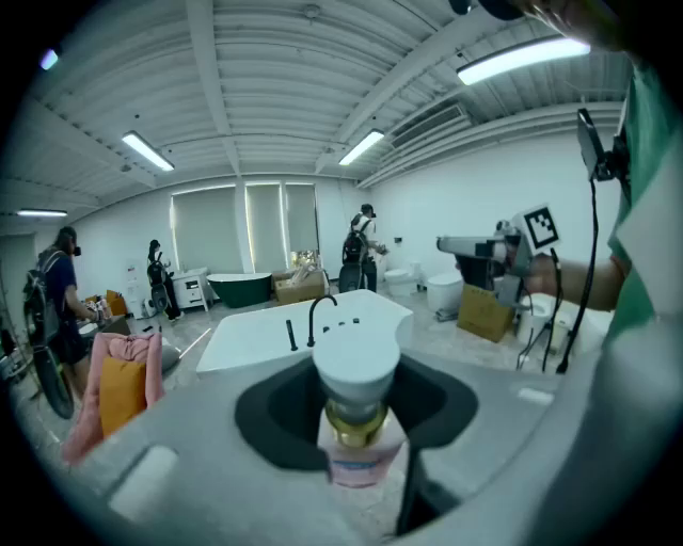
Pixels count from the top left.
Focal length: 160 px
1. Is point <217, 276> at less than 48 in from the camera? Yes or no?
no
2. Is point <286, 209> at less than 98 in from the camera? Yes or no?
no
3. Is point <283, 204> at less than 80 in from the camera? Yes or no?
no
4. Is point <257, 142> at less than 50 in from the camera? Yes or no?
no
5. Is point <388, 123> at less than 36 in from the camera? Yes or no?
no
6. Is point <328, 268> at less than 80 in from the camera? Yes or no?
no
